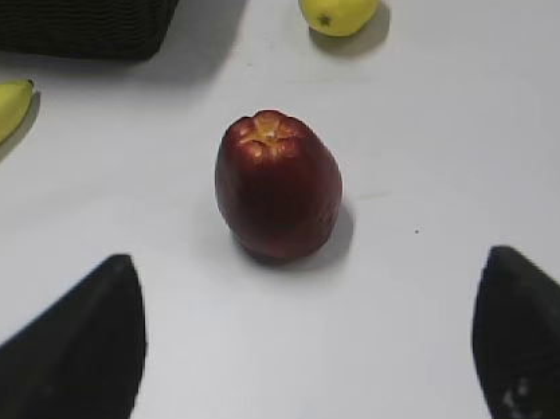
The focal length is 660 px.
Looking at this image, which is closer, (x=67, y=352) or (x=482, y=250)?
(x=67, y=352)

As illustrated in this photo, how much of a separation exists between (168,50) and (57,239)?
179 millimetres

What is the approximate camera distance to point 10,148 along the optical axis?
0.466 metres

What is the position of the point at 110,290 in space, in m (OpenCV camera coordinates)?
(-0.026, 0.012, 0.105)

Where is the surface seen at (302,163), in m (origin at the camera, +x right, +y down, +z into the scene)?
(0.012, -0.024, 0.341)

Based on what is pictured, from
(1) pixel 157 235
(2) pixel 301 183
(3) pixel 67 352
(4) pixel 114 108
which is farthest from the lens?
(4) pixel 114 108

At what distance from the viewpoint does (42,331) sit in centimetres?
9.4

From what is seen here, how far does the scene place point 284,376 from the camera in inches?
13.78

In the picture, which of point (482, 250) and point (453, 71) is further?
point (453, 71)

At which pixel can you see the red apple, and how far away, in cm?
(277,185), 34.1 cm

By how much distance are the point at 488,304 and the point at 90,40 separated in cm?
43.4

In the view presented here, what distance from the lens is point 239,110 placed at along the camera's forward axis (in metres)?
0.469

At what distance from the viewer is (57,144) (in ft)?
1.524

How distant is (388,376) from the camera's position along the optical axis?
34.4cm

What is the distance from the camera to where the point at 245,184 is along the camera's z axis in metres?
0.344

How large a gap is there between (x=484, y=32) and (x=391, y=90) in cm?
9.7

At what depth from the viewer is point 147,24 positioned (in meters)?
0.477

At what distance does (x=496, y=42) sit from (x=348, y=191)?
183mm
